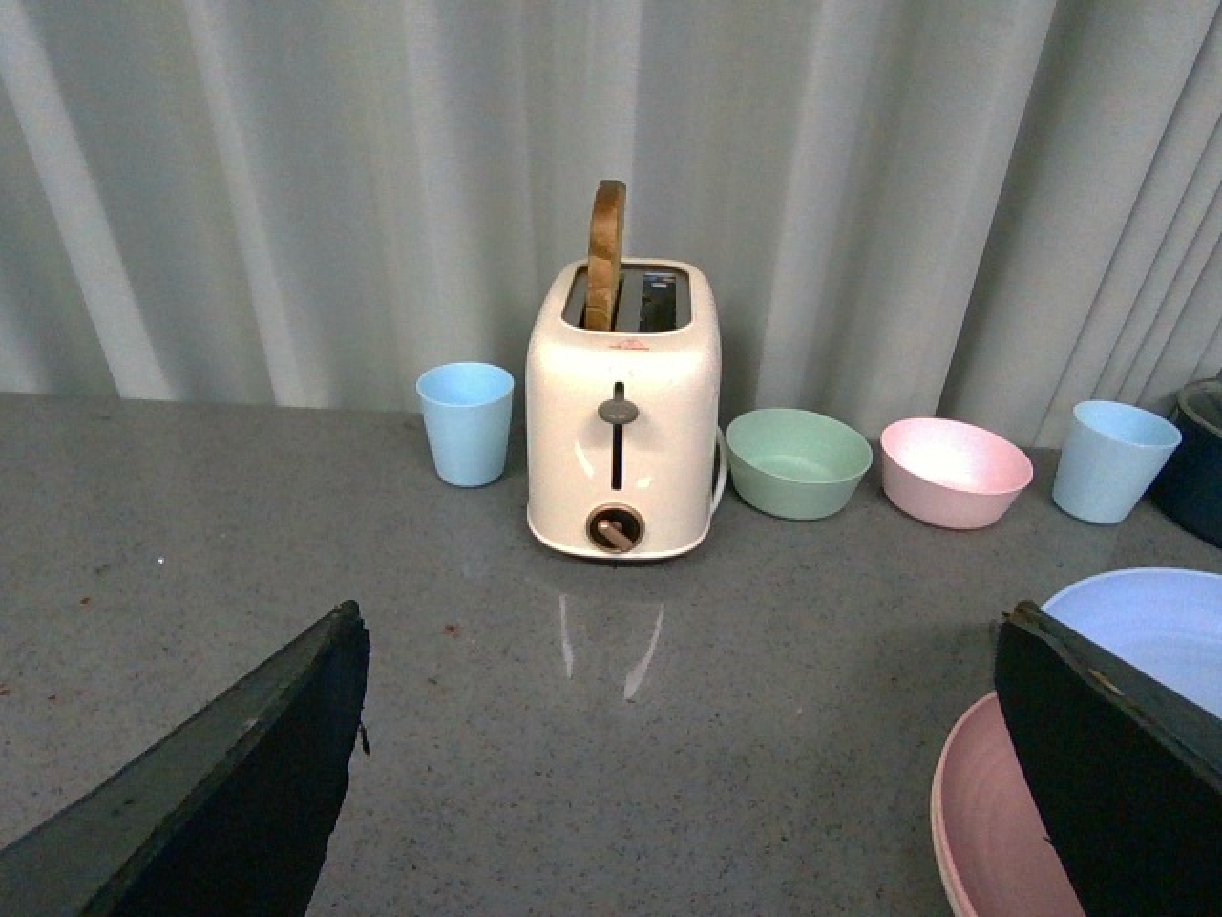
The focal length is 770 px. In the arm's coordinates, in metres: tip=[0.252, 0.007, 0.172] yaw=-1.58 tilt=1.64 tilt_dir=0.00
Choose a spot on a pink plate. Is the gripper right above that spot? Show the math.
Pink plate: at (982, 883)
Going straight down, the gripper lands: below the image
Error right in the image ~ 0.166 m
Error up in the image ~ 0.142 m
Image right, in the arm's axes = (cos(yaw), sin(yaw)) = (cos(-1.58), sin(-1.58)) = (-0.009, -1.000)
Image up, in the arm's axes = (-sin(yaw), cos(yaw)) = (1.000, -0.009)
Move = error right * image right + error up * image up = 0.166 * (-0.009, -1.000) + 0.142 * (1.000, -0.009) = (0.141, -0.167) m
Goal = tip + move = (0.252, 0.007) + (0.141, -0.167) = (0.393, -0.160) m
Distance to move = sqrt(0.141**2 + (-0.167)**2) = 0.219 m
Lined up (within 0.02 m)? 0.219 >= 0.02, so no
